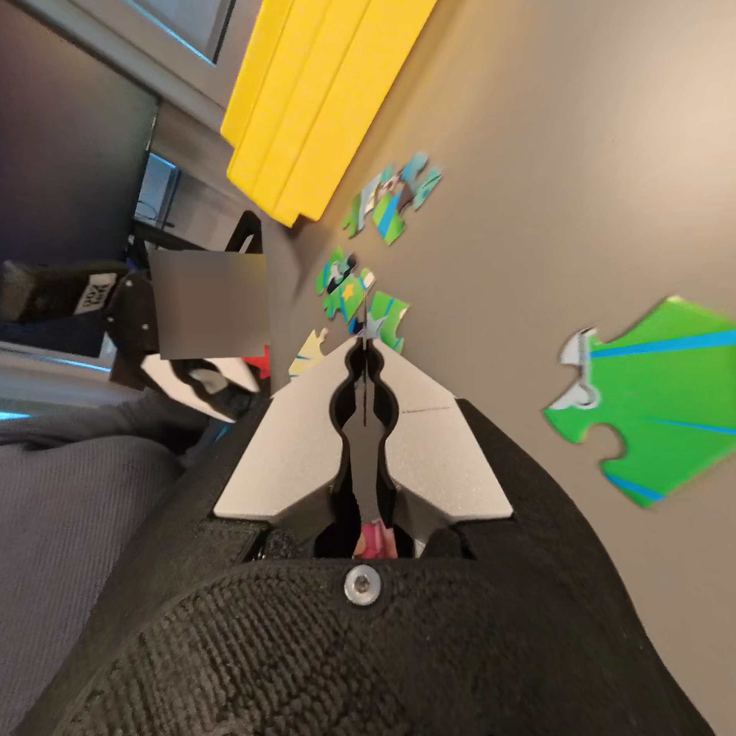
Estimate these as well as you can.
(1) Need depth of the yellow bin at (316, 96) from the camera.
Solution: 27.4 centimeters, roughly.
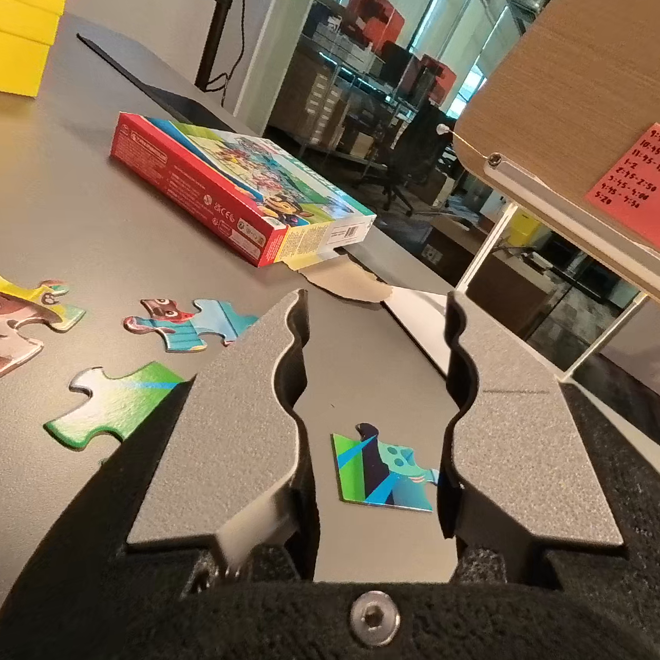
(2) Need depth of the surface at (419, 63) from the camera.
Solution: 432.3 centimeters, roughly.
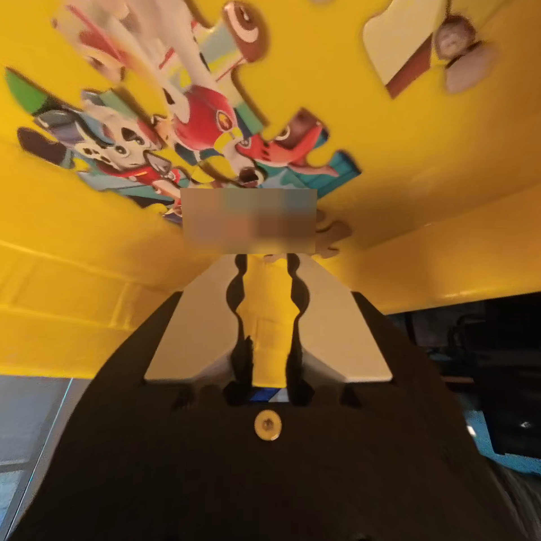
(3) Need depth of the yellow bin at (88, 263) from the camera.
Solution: 12.1 centimeters, roughly.
